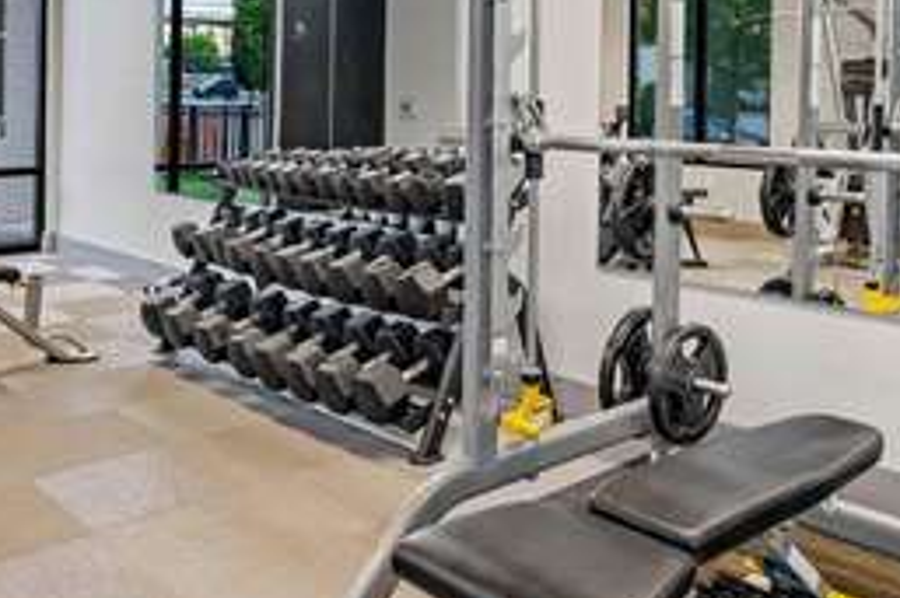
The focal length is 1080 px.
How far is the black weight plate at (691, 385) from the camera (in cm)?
236.1
